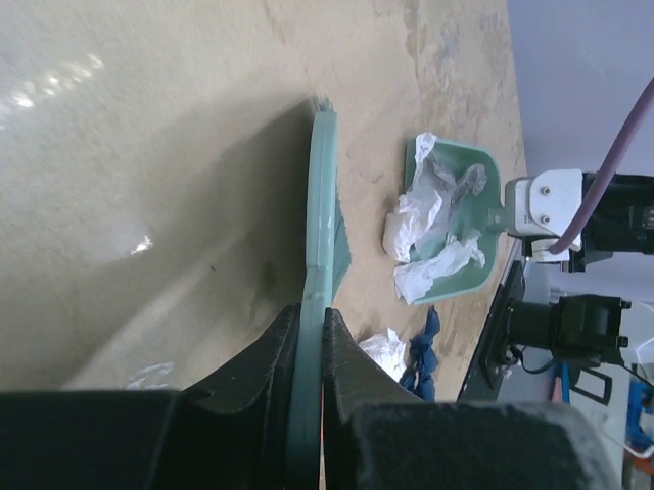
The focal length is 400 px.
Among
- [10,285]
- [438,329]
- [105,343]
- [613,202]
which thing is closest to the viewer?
[10,285]

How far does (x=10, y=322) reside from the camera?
0.428ft

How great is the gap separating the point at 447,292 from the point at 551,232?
0.408 ft

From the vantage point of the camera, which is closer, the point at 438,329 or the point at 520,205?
the point at 520,205

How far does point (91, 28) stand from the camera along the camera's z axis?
14.3 cm

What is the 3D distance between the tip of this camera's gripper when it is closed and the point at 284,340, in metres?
0.043

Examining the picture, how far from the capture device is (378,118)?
298 mm

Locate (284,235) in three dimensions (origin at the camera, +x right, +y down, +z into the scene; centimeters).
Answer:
(-2.8, -0.7, 22.9)

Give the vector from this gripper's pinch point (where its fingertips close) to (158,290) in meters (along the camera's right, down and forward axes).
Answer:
(-0.067, -0.006, 0.023)

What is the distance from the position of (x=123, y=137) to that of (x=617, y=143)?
0.761 feet

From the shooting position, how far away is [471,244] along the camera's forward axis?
0.405 m

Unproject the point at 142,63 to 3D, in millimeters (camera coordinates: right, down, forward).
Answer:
(-77, -74, 159)

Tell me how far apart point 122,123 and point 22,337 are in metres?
0.085

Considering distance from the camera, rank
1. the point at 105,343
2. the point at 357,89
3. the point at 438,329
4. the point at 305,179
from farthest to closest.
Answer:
the point at 438,329 > the point at 357,89 > the point at 305,179 > the point at 105,343

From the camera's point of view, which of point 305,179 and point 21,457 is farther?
point 305,179

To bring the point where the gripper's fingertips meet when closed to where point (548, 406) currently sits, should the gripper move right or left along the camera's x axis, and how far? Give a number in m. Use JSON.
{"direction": "right", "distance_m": 0.026}

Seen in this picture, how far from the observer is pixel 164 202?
0.170 m

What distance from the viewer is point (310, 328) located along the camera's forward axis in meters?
0.122

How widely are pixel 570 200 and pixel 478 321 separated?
28.3cm

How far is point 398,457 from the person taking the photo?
31 millimetres

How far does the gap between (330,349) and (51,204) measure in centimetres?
11.3

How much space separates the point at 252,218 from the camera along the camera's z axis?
21.0 centimetres

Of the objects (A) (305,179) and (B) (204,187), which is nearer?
(B) (204,187)

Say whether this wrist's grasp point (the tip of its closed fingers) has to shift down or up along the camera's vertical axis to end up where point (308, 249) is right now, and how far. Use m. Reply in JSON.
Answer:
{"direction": "up", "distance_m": 0.024}

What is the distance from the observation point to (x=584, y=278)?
814mm

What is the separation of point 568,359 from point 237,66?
51.9cm

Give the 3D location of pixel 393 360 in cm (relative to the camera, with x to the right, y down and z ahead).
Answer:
(4.4, 8.2, 29.0)
